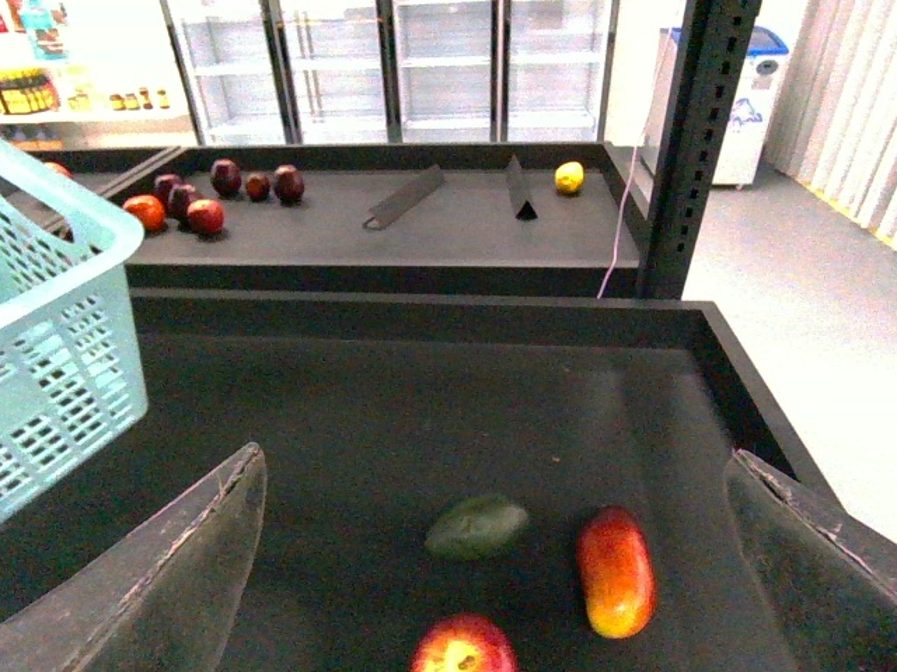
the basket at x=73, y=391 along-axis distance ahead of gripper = 238mm
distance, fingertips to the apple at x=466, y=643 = 359mm
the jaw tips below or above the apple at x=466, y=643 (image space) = Above
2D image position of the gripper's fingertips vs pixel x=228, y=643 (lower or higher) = Higher
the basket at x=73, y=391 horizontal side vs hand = Left
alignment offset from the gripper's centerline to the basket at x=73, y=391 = 269mm to the left, 151mm down
